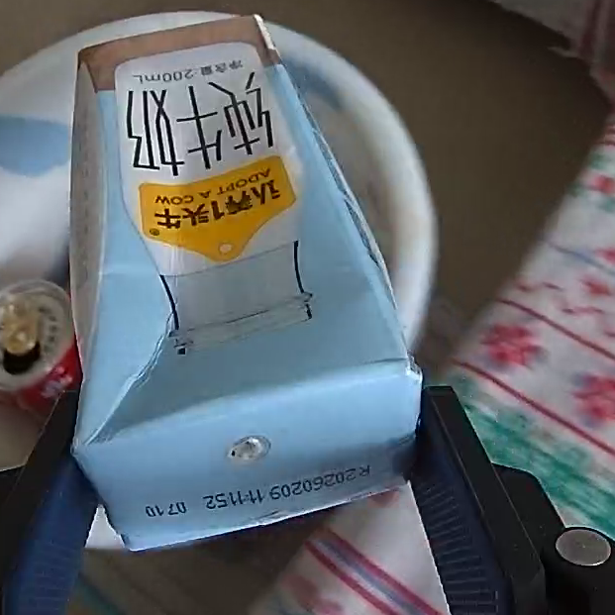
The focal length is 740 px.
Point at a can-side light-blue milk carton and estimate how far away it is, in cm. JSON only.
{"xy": [248, 374], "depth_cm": 8.4}
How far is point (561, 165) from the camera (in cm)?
58.2
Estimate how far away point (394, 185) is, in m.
0.219
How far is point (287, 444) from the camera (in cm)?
8.5
